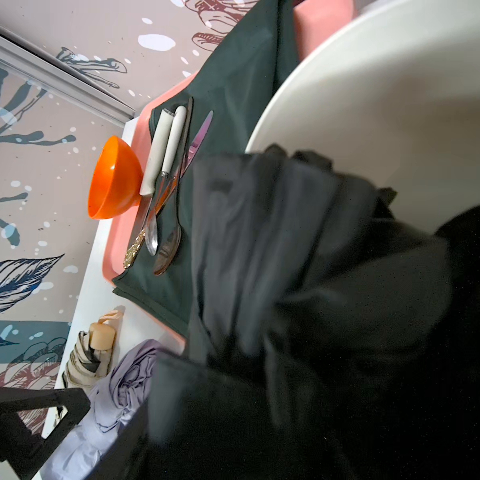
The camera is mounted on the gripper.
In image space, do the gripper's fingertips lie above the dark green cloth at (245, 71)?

Nope.

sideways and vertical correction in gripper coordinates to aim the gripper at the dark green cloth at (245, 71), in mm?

You'd move 7 mm to the right and 104 mm up.

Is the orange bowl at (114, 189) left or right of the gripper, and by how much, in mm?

157 mm to the left, approximately.

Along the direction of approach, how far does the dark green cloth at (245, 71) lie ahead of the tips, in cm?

Around 21.3 cm forward.

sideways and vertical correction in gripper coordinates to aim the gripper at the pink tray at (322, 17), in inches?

To line the gripper up with the pink tray at (322, 17) in its own frame, it should move 2.5 in to the right and 5.3 in up.

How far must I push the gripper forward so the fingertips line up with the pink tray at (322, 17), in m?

Around 0.181 m to go.

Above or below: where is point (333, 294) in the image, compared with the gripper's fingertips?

In the image, point (333, 294) is above the gripper's fingertips.

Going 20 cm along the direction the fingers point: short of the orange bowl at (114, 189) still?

yep

